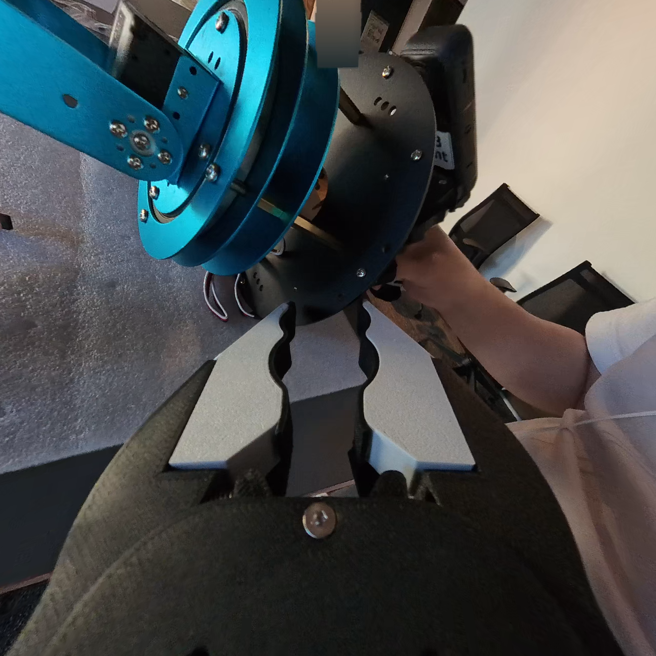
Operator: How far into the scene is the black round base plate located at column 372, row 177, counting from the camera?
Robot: about 13.7cm
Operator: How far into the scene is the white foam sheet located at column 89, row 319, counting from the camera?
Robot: about 14.3cm
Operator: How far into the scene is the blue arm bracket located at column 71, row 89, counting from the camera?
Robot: about 7.9cm
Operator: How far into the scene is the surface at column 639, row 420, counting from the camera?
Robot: about 18.2cm
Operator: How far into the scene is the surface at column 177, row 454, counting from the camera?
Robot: about 6.5cm
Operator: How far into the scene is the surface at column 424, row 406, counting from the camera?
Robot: about 7.7cm
